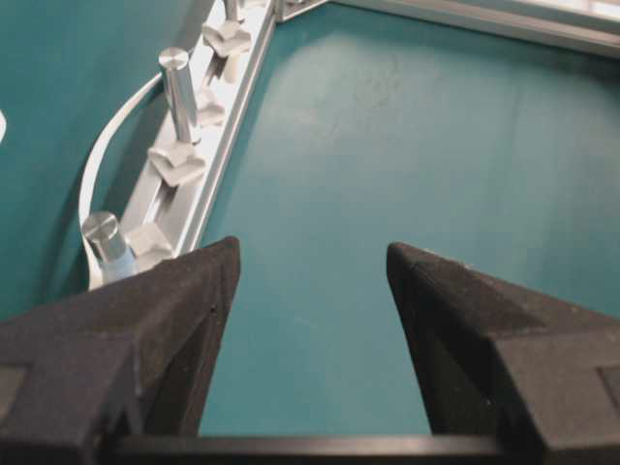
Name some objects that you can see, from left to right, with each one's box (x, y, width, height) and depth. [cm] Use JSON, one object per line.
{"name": "white cable", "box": [78, 74, 84, 216], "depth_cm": 30.5}
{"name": "silver metal cylinder", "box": [81, 211, 47, 52], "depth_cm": 20.7}
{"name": "silver metal cylinder", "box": [159, 47, 42, 96], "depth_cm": 24.4}

